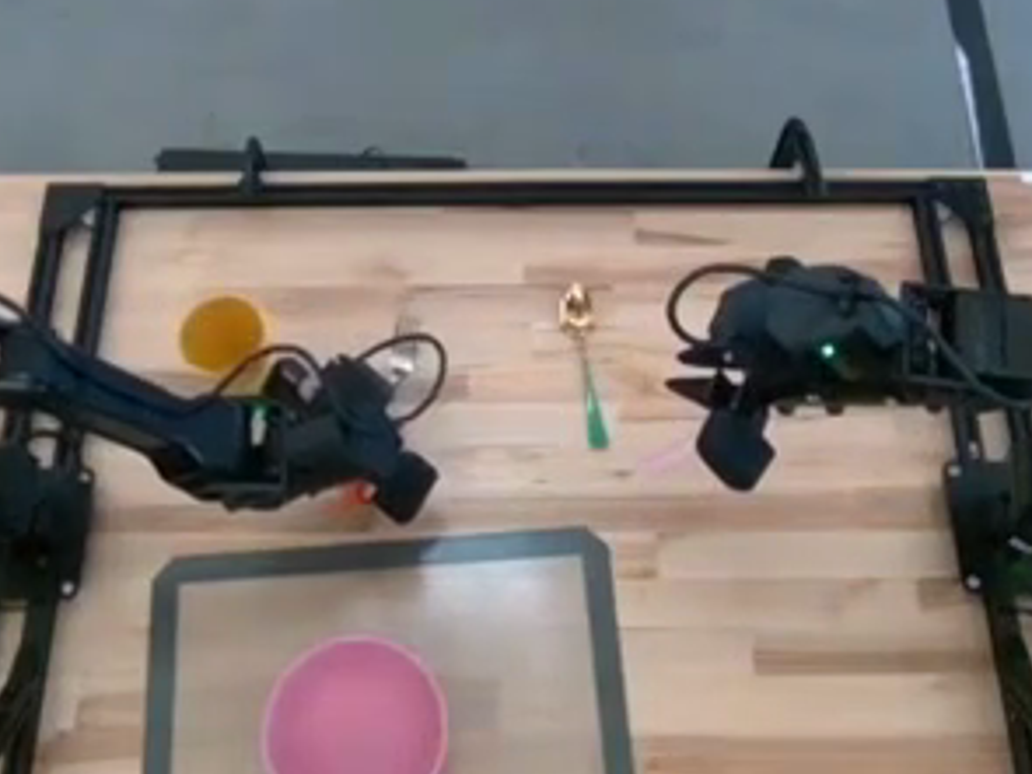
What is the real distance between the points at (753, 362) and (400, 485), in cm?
32.1
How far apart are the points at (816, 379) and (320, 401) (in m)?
0.40
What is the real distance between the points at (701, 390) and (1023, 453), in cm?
28.6
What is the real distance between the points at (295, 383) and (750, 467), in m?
0.40
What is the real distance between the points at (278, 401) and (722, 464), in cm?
40.3
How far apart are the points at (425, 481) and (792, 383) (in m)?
0.31
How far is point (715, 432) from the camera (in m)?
0.82
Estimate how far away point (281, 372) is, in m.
0.98
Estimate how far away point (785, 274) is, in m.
0.88
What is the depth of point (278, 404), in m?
0.99
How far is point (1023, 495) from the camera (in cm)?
91.0
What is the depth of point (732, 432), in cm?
81.4
